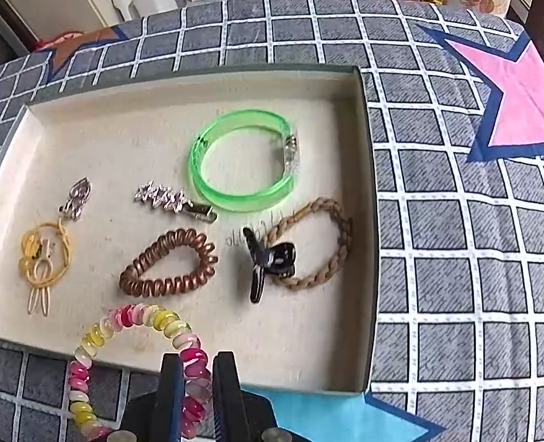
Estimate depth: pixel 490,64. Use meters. Approximately 0.289 meters.
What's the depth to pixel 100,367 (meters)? Approximately 0.211 meters.
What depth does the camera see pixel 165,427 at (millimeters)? Approximately 76 millimeters.
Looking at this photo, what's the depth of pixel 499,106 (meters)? Approximately 0.267 meters.
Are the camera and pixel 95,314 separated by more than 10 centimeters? Yes.
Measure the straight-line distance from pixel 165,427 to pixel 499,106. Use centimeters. Approximately 32.4 centimeters.
